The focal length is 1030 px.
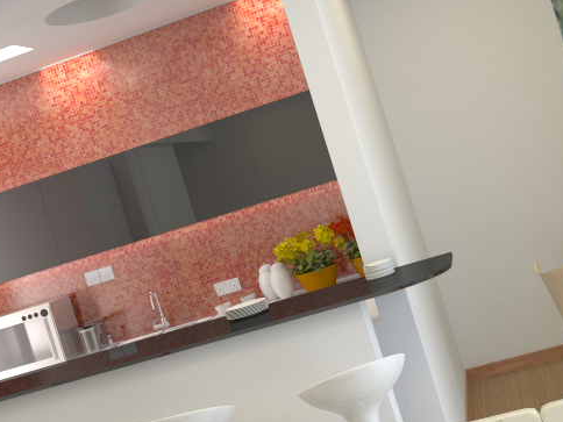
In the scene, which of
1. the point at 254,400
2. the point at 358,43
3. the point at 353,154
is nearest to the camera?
the point at 254,400

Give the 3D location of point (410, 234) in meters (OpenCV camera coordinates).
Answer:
(0.79, 0.14, 6.39)

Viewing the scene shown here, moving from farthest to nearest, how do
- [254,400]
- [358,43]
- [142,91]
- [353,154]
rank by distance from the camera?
[142,91] → [358,43] → [353,154] → [254,400]

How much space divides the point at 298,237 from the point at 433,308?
1555mm

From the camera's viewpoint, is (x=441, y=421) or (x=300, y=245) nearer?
(x=441, y=421)

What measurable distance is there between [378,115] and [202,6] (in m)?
1.66

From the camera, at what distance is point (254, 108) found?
7.31 m

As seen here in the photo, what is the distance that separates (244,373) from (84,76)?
156 inches

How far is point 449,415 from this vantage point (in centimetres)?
534

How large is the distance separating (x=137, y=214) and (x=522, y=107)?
285 centimetres

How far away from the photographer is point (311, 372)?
4.55 meters

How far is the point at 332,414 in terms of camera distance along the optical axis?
4552 millimetres

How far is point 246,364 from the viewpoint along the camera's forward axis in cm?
460

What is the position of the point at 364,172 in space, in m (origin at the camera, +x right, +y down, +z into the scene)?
(0.41, -0.19, 5.07)

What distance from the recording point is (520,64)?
24.0 ft

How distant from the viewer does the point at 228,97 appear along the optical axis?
769 centimetres

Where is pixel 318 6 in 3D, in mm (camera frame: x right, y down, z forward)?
(179, -1008, 5086)

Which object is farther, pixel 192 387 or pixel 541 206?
pixel 541 206

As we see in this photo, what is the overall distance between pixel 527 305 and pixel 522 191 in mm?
813

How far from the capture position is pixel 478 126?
7.40 meters

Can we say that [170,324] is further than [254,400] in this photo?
Yes

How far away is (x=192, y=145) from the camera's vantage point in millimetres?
7402

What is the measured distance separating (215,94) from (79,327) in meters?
2.03
